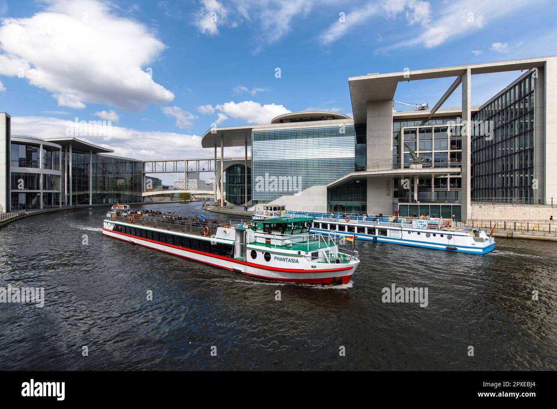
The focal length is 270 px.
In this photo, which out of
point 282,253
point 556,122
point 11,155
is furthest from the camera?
point 11,155

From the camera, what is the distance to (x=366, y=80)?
4528 cm

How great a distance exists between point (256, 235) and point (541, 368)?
16.1m

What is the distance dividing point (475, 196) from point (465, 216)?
41492 millimetres

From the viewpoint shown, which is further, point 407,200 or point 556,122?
point 407,200

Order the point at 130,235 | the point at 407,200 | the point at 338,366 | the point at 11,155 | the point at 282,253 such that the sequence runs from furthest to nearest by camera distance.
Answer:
the point at 11,155 > the point at 407,200 > the point at 130,235 > the point at 282,253 > the point at 338,366

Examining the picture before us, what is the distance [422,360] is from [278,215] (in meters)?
32.9

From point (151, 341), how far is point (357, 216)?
107 feet

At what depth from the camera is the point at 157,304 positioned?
50.5 feet

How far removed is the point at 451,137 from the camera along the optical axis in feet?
209

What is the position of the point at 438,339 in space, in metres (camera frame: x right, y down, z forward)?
(6.93, 5.85, 11.77)

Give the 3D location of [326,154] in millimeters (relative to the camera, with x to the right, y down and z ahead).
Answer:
(11310, -11817, 64375)

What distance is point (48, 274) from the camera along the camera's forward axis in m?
20.6

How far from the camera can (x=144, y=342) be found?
455 inches

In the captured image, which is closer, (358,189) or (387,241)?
(387,241)

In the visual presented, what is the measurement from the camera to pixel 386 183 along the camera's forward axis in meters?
53.7

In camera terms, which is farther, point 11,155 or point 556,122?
point 11,155

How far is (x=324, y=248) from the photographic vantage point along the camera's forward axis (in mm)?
18766

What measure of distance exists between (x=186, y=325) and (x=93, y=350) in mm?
3703

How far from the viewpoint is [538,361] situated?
10.3m

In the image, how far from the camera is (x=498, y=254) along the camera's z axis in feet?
87.7

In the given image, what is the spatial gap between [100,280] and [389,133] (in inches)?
2102

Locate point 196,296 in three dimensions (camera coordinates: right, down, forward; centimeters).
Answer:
(-508, 566, 1675)
